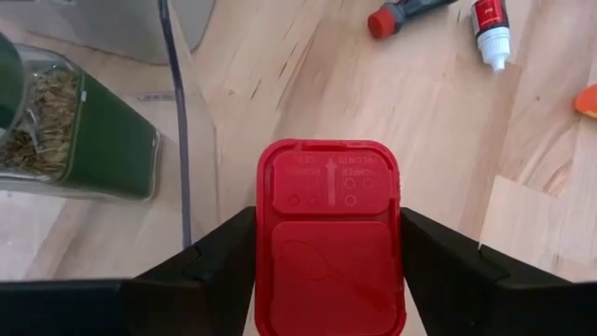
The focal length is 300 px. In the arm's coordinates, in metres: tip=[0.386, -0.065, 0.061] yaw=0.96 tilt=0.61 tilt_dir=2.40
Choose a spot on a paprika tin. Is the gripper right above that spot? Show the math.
Paprika tin: at (327, 237)
Spot straight below the gripper: (328, 223)
Offset right in the image ≈ -0.002 m
Offset up in the image ≈ -0.005 m
Image right, in the arm's axes = (cos(yaw), sin(yaw)) = (cos(0.96), sin(0.96)) = (0.574, 0.819)
Image up, in the arm's axes = (-sin(yaw), cos(yaw)) = (-0.819, 0.574)
Move = offset right × image right + offset up × image up = -0.002 × (0.574, 0.819) + (-0.005) × (-0.819, 0.574) = (0.003, -0.005) m
Target = tip + move = (0.386, -0.065) + (0.003, -0.005) = (0.389, -0.070) m
Length of the move = √(0.003² + (-0.005)²) = 0.006 m
Lined up (within 0.02 m)? 0.006 < 0.02, so yes
